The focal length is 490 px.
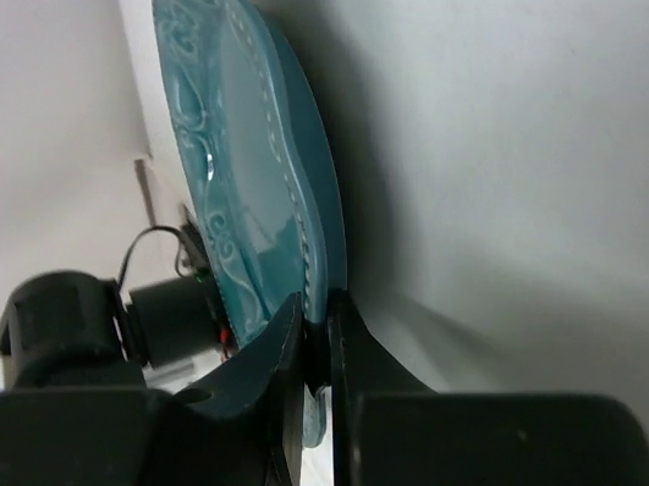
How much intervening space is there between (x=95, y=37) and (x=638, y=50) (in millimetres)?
574

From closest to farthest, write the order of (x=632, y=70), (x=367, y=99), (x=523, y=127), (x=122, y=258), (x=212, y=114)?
(x=632, y=70)
(x=523, y=127)
(x=367, y=99)
(x=212, y=114)
(x=122, y=258)

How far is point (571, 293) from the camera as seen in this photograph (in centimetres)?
9.1

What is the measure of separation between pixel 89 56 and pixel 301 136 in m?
0.50

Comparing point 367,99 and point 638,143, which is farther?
point 367,99

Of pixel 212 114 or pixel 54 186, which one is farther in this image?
pixel 54 186

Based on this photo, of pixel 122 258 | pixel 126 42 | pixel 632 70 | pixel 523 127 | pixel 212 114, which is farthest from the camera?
pixel 122 258

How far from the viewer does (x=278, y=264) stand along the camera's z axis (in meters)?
0.22

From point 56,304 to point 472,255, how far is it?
0.30 metres

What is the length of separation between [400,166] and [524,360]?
5.8 centimetres

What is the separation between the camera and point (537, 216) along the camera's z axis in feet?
0.30

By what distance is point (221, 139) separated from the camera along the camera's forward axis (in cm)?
24.9

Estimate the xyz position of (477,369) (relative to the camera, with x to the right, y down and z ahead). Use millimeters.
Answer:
(40, 33, 123)

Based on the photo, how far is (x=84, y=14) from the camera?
0.51 meters

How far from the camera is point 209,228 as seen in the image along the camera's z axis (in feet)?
0.89

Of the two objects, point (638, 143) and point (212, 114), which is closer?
point (638, 143)

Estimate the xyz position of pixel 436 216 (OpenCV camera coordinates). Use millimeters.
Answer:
(28, -7, 121)

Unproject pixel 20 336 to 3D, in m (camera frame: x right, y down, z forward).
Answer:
(-0.198, 0.061, 0.317)

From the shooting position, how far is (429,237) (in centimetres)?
12.6

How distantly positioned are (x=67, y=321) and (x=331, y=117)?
0.25 m

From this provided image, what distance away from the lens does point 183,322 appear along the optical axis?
348mm

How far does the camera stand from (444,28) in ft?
0.34

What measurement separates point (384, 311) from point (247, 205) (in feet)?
0.35
